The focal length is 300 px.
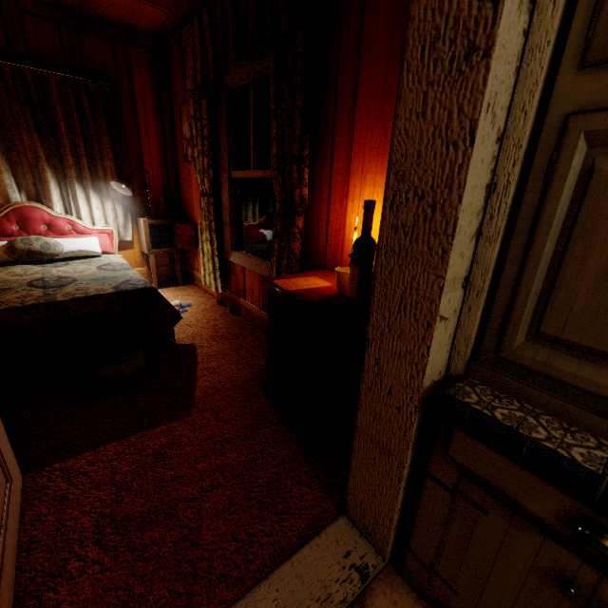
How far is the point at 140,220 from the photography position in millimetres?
3826

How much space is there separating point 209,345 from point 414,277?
2.23 metres

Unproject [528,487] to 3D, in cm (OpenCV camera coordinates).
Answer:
(51, 42, 70)

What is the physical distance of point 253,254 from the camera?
2963mm

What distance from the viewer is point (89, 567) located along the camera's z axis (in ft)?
3.63

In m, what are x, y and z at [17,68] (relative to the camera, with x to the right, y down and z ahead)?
(-2.76, -2.26, 2.93)

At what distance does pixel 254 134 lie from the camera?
2.54 m

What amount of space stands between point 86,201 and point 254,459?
365 cm

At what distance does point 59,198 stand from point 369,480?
414 centimetres

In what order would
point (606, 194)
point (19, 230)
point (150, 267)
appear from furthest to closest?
point (150, 267), point (19, 230), point (606, 194)

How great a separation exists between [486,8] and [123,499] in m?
2.00

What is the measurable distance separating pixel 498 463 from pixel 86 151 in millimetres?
4473

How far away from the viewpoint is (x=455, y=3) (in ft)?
2.09

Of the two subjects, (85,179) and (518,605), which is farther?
(85,179)

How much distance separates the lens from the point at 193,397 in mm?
2021

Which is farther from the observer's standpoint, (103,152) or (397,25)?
(103,152)

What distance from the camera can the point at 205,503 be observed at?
1348 millimetres

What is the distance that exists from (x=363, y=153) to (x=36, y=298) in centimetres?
241

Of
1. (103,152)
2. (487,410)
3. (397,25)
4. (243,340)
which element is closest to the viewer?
(487,410)

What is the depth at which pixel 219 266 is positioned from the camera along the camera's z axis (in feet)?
11.7

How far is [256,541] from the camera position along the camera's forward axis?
1212 mm

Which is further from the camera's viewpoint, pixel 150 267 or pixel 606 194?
pixel 150 267

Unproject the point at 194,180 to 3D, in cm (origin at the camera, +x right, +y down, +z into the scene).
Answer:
(-133, -149, 369)
